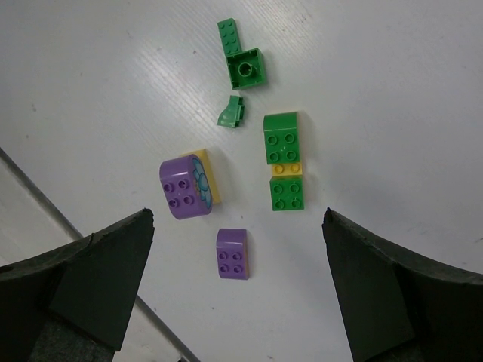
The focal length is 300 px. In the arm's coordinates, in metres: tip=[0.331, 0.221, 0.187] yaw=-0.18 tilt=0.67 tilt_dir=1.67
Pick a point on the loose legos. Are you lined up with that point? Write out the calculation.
Loose legos: pixel (281, 137)
Spot straight below the gripper: (275, 164)
Offset right in the image ≈ 0.005 m
Offset up in the image ≈ 0.025 m
Image right, in the arm's axes = (cos(yaw), sin(yaw)) = (cos(-0.18), sin(-0.18)) = (0.984, -0.179)
Image up, in the arm's axes = (-sin(yaw), cos(yaw)) = (0.179, 0.984)
Move = offset right × image right + offset up × image up = 0.005 × (0.984, -0.179) + 0.025 × (0.179, 0.984) = (0.009, 0.024) m
Target = tip + move = (0.331, 0.221) + (0.009, 0.024) = (0.340, 0.245) m
Length of the move = √(0.009² + 0.024²) = 0.026 m
Lined up (within 0.02 m)? 0.026 ≥ 0.02, so no
